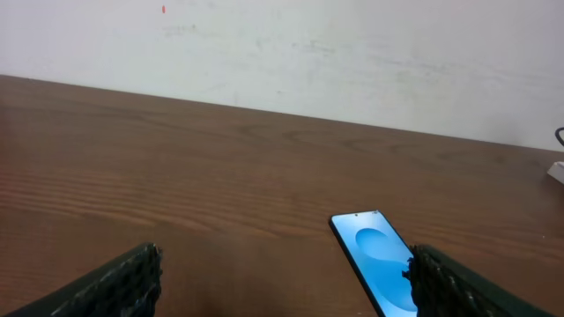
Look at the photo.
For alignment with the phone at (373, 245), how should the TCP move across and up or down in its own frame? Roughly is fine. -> Right by 10 cm / down by 16 cm
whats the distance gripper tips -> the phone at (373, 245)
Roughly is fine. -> Roughly 25 cm
